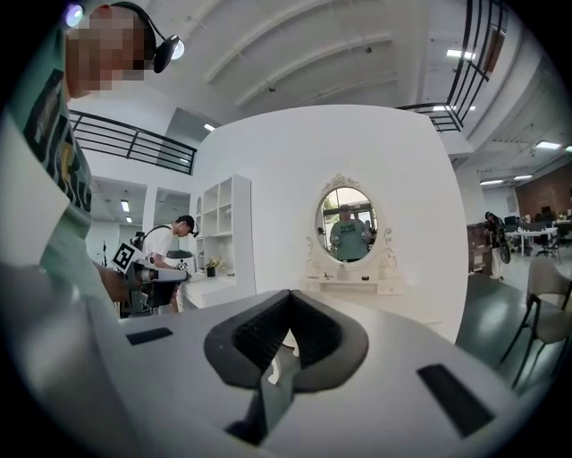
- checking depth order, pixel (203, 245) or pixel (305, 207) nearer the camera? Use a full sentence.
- Of pixel (203, 245) and pixel (305, 207), the lower depth value goes to pixel (305, 207).
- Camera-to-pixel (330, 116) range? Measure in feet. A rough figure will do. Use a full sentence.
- From the viewpoint of this photo, pixel (330, 116) is 3 feet away.
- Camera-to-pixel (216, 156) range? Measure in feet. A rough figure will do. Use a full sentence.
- As far as I can tell, pixel (216, 156) is 7 feet from the camera.
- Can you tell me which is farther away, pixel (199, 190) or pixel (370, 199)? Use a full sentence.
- For pixel (199, 190) versus pixel (370, 199), the deeper object is pixel (199, 190).
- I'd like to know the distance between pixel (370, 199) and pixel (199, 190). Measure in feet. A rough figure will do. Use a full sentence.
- Taking depth into account, pixel (370, 199) and pixel (199, 190) are 9 feet apart.
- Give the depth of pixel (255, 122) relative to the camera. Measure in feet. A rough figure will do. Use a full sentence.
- The range from the camera to pixel (255, 122) is 5 feet.
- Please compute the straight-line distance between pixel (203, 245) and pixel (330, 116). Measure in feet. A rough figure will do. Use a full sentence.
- The vector from pixel (203, 245) to pixel (330, 116) has a length of 7 feet.
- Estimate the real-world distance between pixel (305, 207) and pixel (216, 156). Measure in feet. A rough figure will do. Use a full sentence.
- Taking depth into account, pixel (305, 207) and pixel (216, 156) are 7 feet apart.
